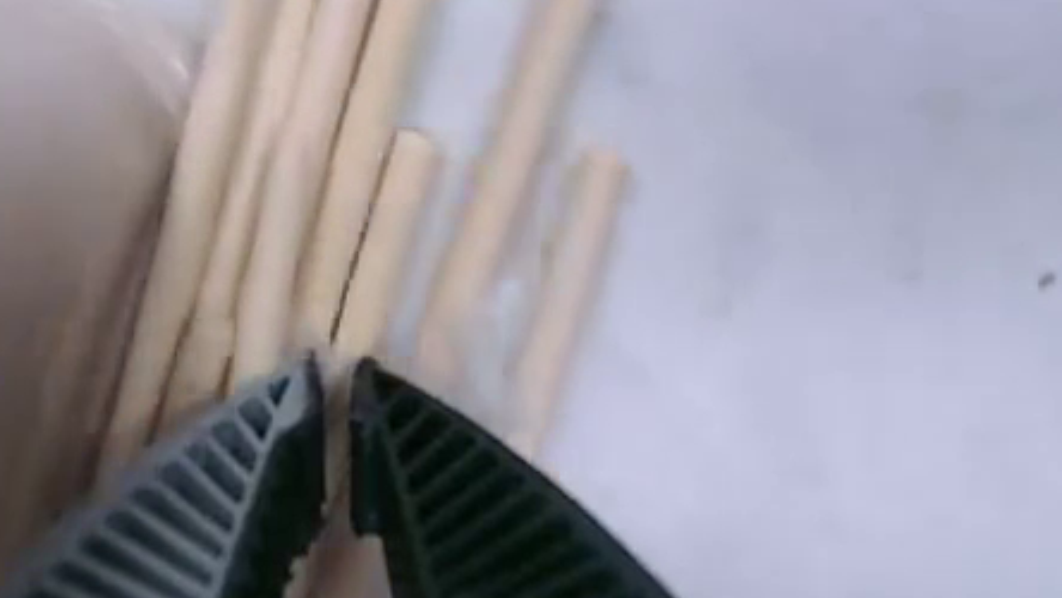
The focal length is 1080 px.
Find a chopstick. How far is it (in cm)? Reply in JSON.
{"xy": [393, 216], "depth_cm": 12.8}
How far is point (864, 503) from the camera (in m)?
0.13
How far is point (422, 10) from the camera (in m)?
0.12
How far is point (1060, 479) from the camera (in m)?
0.12
